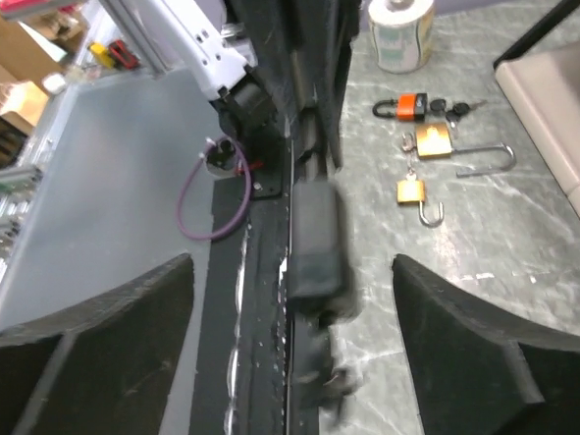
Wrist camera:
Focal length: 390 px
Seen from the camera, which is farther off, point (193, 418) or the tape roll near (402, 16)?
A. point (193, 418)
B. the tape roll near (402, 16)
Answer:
B.
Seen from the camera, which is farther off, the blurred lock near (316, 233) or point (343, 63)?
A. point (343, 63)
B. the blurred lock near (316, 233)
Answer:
A.
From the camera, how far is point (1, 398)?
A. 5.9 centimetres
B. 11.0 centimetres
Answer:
A.
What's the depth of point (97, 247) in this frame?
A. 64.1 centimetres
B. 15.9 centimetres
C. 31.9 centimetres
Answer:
A.
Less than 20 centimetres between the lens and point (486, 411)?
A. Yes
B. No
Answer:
A.
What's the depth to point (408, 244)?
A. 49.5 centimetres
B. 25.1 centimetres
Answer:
A.
